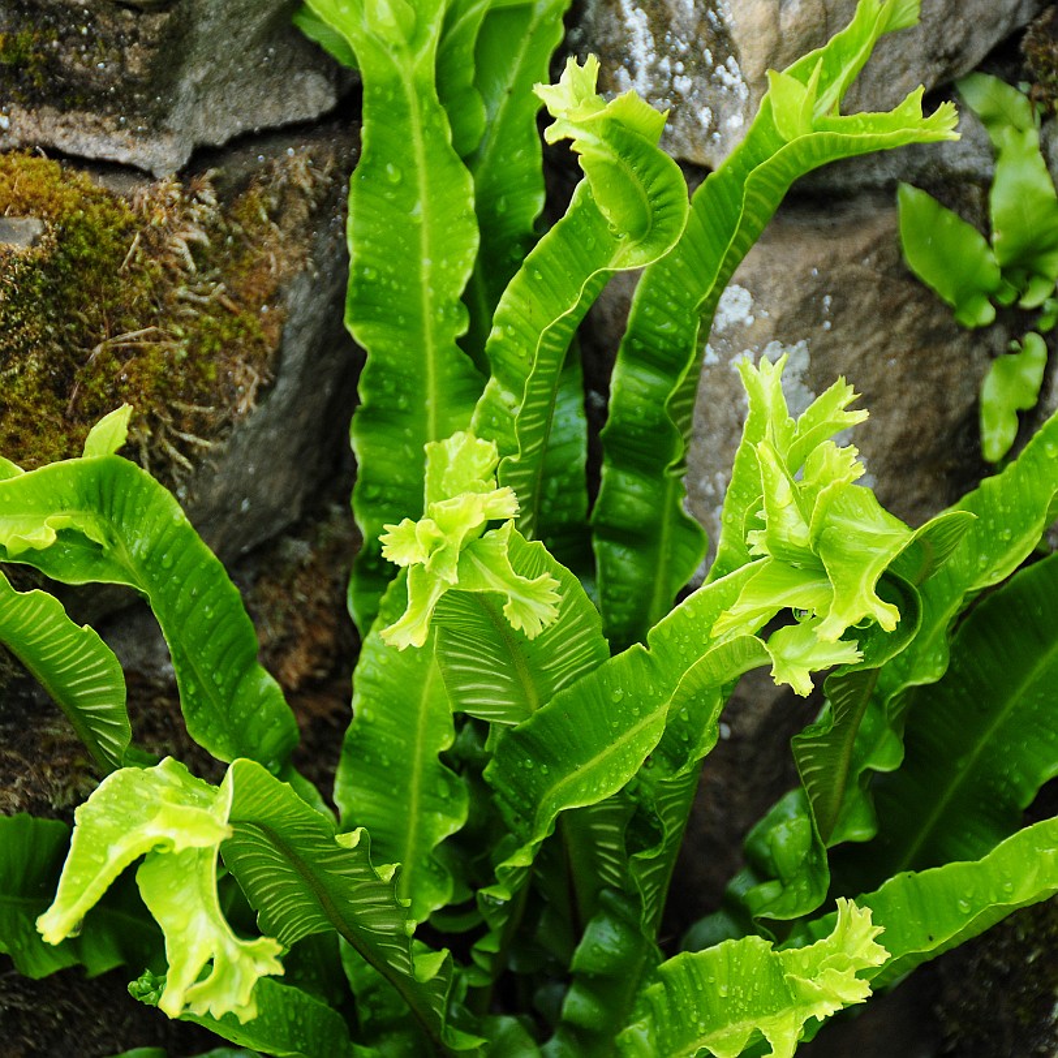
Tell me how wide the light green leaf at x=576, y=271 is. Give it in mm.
36
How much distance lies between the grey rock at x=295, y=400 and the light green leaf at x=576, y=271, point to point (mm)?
139
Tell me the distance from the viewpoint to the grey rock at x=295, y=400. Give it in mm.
685
